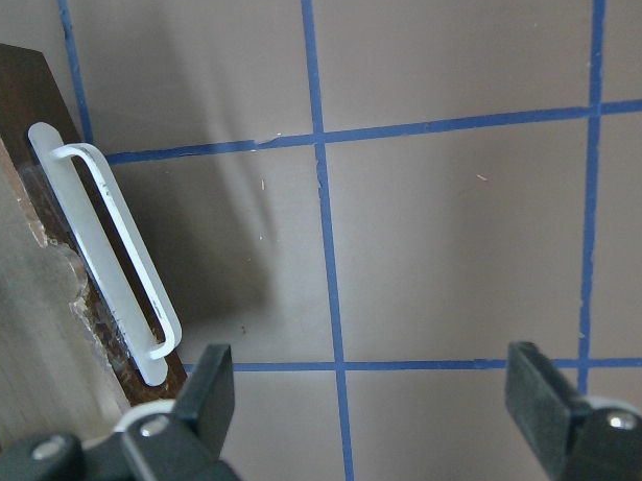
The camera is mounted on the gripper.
- point (269, 135) vs point (635, 442) farther: point (269, 135)
- point (536, 451) vs point (170, 20) farther: point (170, 20)
- point (22, 344) vs point (329, 473) farther: point (329, 473)
- distance camera to point (43, 33) (cm): 47.9
- distance between point (170, 20) and point (536, 451) (cm): 46.0
